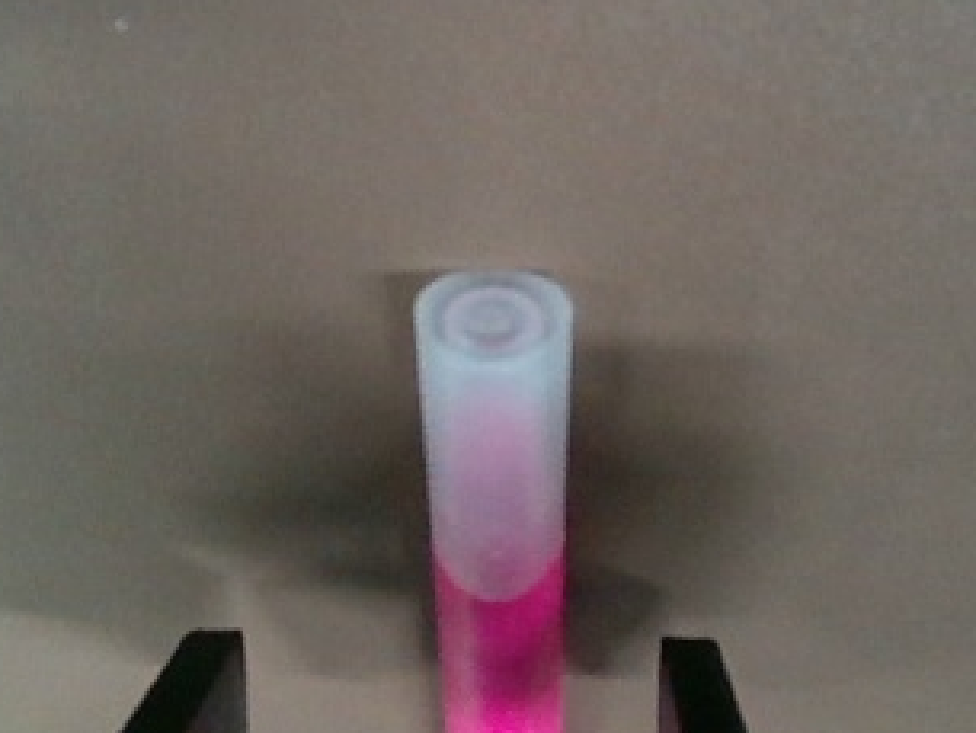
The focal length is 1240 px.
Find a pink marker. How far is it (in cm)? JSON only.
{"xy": [491, 331], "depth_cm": 12.4}
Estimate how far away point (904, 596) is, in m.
0.15
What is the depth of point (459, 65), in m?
0.11
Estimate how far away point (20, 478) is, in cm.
14.6
